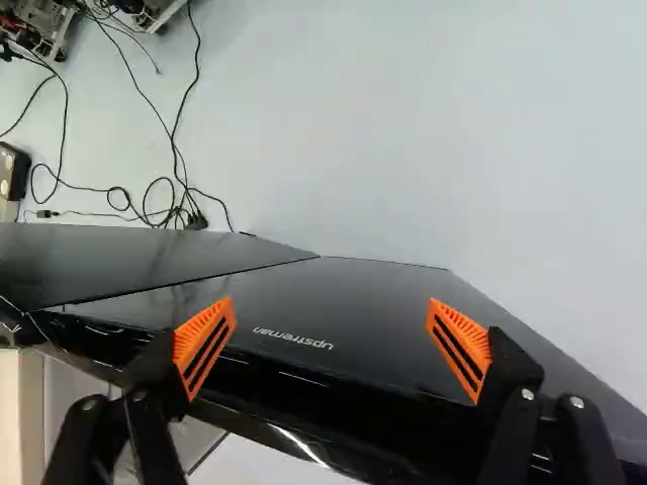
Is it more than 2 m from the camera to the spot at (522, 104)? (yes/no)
No.
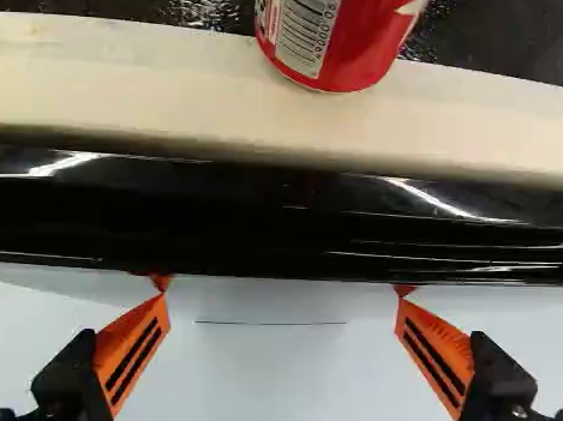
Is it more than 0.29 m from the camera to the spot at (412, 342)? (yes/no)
No.
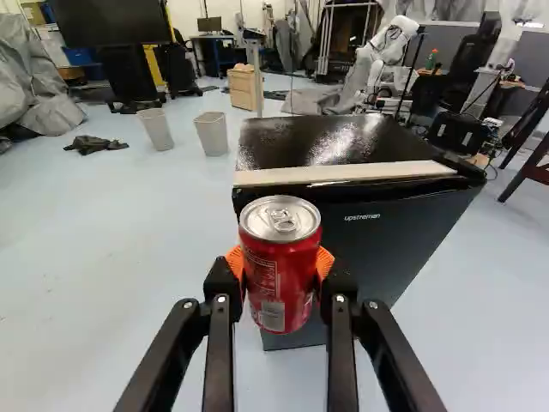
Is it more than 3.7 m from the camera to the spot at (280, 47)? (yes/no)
Yes.
